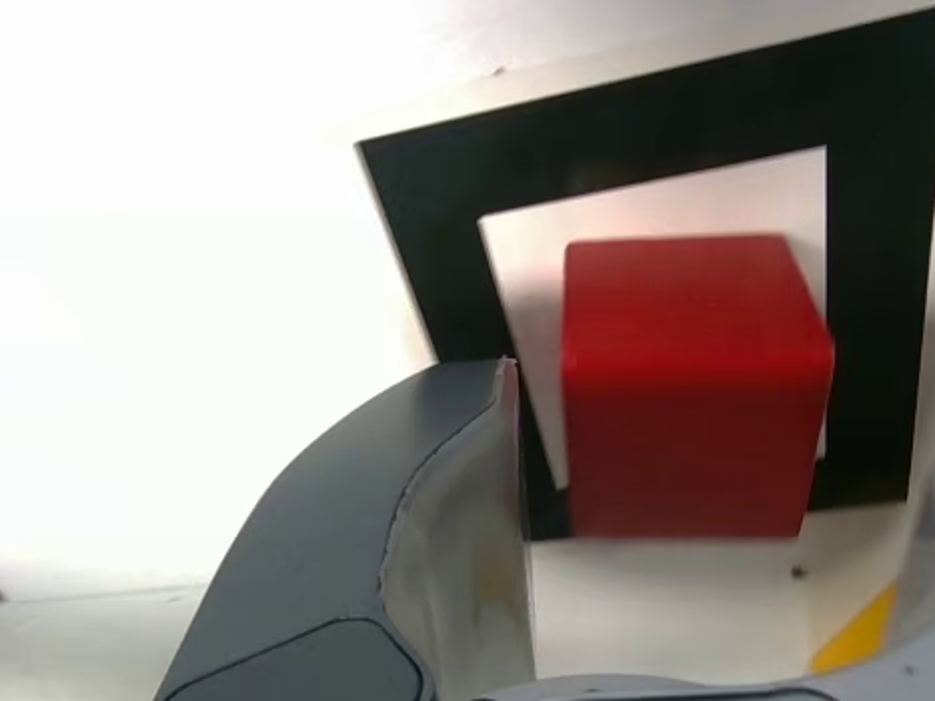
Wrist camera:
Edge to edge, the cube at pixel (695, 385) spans 4.0 centimetres.
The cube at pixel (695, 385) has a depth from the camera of 11.7 centimetres.
